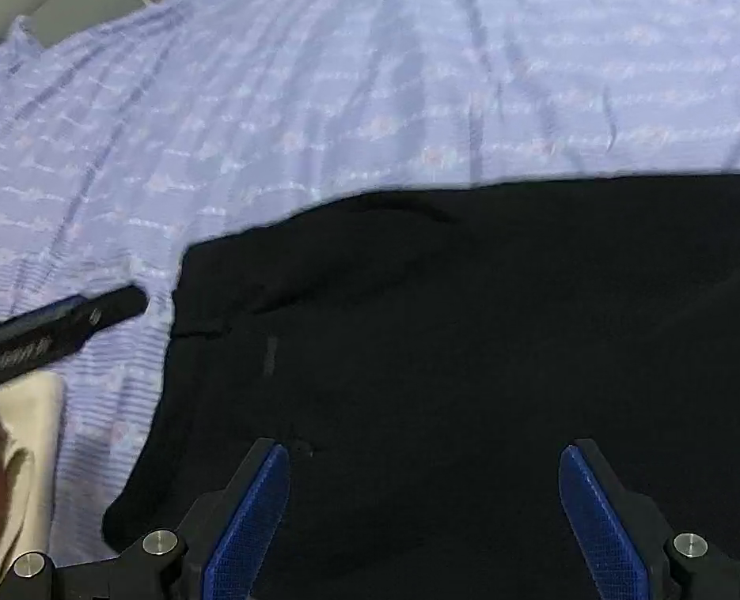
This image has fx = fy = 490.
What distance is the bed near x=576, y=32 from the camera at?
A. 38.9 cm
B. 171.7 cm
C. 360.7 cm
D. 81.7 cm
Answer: A
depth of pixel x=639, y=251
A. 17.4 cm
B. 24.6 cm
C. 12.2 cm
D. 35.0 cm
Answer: B
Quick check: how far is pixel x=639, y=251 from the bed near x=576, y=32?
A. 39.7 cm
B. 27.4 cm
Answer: B
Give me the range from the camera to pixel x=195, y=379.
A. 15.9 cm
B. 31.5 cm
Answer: B
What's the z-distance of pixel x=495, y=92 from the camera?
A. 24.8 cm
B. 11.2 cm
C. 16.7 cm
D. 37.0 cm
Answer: D
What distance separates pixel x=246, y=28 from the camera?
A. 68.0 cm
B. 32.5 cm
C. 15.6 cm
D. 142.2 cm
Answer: A
